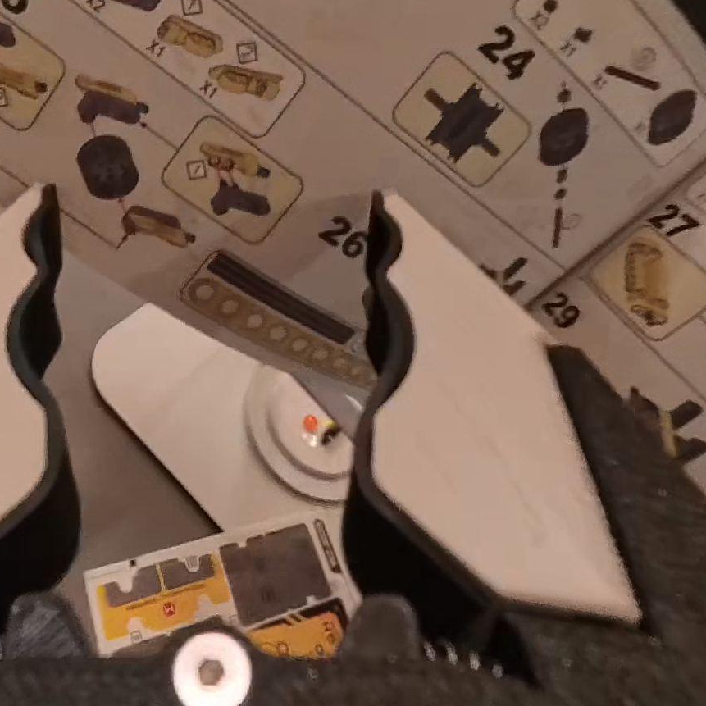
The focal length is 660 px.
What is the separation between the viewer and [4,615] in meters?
0.067

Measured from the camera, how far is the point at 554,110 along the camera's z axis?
152 mm

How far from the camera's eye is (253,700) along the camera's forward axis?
0.055 metres

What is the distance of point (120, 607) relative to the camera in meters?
0.285

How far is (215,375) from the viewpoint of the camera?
364mm

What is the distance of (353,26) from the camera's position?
131 mm

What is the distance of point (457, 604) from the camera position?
0.073 meters

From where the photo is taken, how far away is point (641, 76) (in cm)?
16.2
